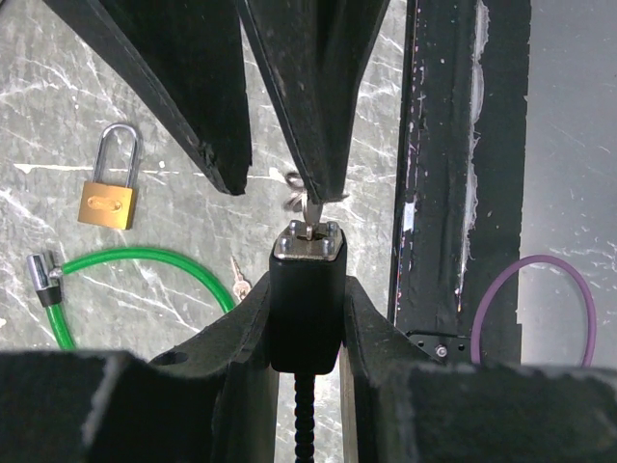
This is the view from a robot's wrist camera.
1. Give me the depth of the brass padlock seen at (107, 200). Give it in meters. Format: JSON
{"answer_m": 0.445}
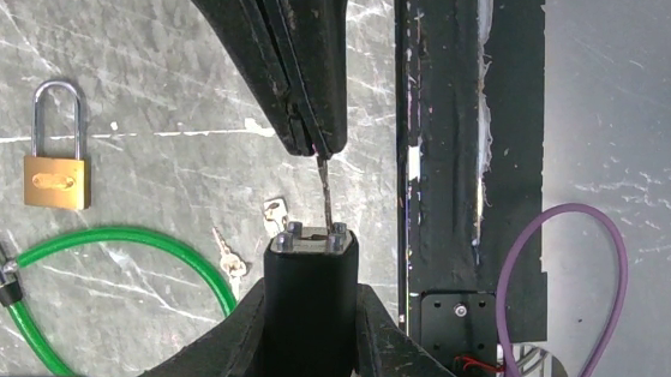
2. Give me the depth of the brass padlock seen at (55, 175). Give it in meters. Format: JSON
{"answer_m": 0.465}
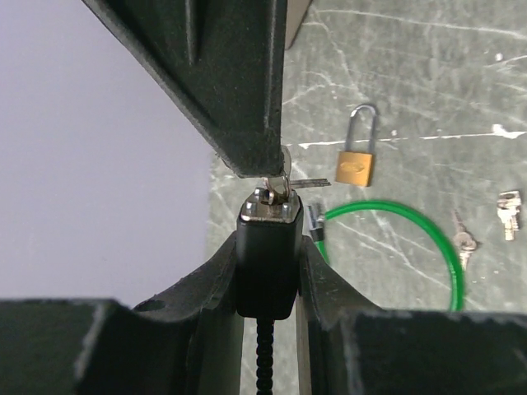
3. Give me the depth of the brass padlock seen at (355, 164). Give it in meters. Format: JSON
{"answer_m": 0.501}
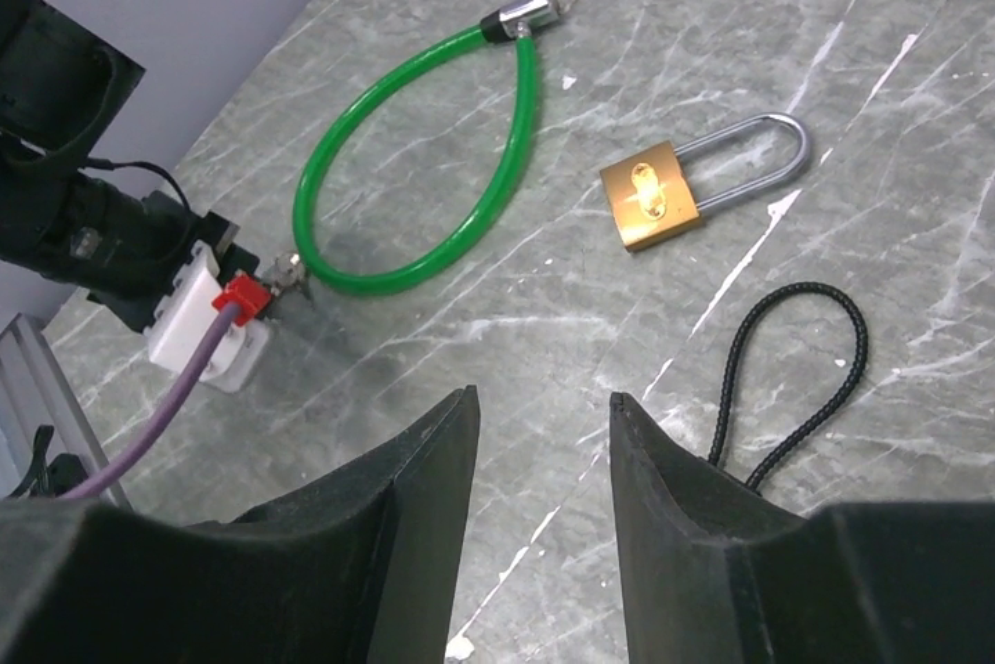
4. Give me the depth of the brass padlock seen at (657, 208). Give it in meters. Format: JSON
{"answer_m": 0.337}
